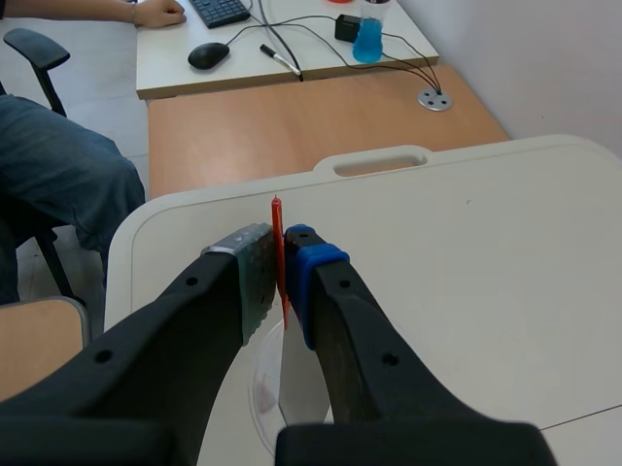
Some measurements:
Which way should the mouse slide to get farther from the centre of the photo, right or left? left
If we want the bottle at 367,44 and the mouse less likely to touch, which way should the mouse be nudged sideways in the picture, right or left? left
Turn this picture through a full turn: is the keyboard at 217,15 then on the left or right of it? left
